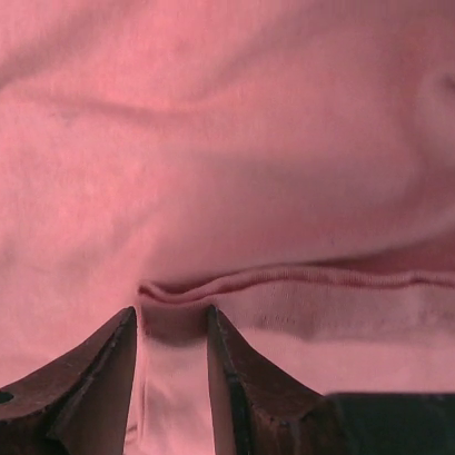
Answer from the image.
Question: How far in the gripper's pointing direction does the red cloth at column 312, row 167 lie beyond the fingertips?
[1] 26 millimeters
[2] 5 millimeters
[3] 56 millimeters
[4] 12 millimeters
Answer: [1] 26 millimeters

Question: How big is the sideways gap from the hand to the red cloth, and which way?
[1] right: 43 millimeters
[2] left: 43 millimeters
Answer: [1] right: 43 millimeters

